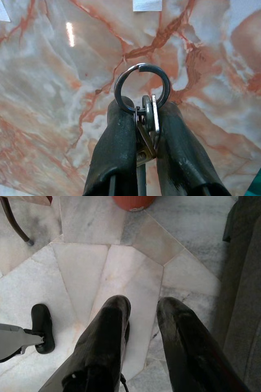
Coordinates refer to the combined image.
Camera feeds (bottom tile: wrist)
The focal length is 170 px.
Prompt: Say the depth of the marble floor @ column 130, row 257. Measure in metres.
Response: That's 0.652 metres.

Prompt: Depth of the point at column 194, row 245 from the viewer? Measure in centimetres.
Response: Maybe 65.6 centimetres.

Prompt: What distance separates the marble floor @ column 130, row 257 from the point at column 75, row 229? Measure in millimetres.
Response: Around 249 millimetres.

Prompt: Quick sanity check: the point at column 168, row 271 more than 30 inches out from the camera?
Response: No

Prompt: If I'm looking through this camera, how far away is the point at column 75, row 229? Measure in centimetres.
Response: 65.2 centimetres or so.

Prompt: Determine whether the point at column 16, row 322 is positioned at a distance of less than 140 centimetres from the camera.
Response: Yes

